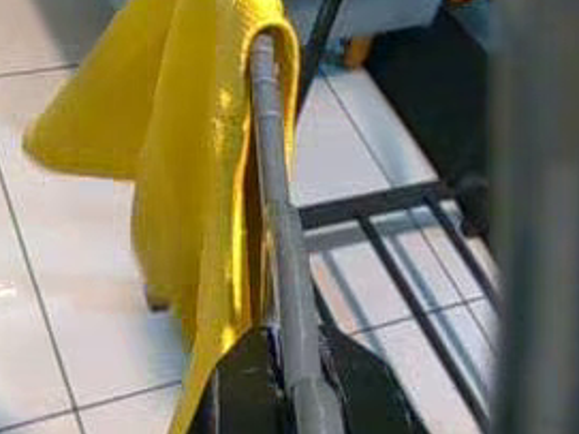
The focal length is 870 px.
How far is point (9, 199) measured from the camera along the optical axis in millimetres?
1092

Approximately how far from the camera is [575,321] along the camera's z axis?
50 mm

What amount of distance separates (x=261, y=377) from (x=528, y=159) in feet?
0.13

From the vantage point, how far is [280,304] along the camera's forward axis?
96 millimetres

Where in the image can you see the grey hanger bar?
[274, 210]

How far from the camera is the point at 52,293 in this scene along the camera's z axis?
1024mm

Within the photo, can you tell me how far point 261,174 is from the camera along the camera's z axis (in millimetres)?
123

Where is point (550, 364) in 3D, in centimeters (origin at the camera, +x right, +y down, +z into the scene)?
(1.5, 0.9, 5.1)

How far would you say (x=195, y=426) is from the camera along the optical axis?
0.258 ft

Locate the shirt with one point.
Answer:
(176, 122)

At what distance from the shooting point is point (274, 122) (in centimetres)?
13.0

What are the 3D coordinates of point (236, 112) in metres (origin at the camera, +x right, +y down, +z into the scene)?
(-0.009, -0.016, 0.136)

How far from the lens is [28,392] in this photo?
0.94 metres
